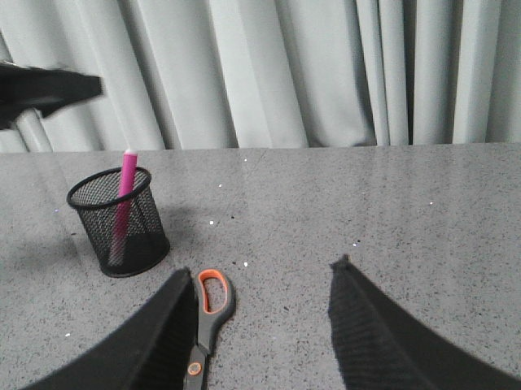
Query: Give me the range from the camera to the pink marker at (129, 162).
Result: 0.462 metres
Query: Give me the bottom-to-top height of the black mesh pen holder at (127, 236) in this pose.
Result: 0.093 metres
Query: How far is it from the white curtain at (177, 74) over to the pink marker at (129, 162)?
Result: 0.268 metres
